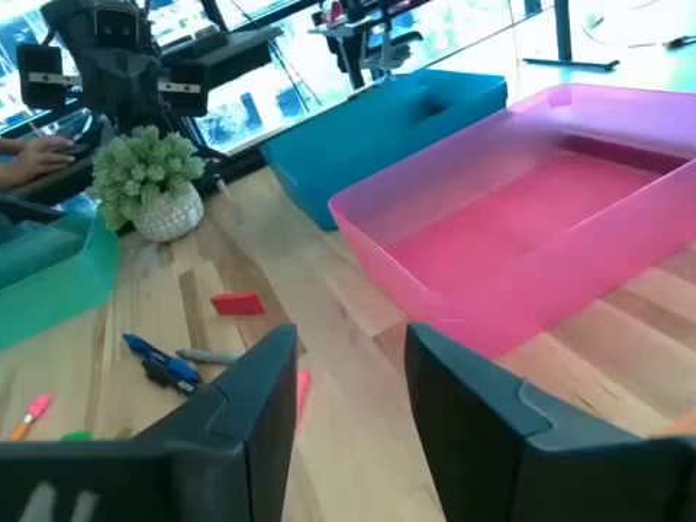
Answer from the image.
(1) Looking at the picture, would you say the red eraser at (231, 303) is left or right of the pink eraser at (36, 408)?
Solution: Right
(2) If the robot picked up the pink eraser at (36, 408), which way would it have to carry it in the image to reach the red eraser at (231, 303), down or up?
Solution: Up
(3) Determine whether a 8 inches forward translation of the gripper moves the fingertips beyond the point level with the red eraser at (231, 303). Return a boolean.
Solution: False
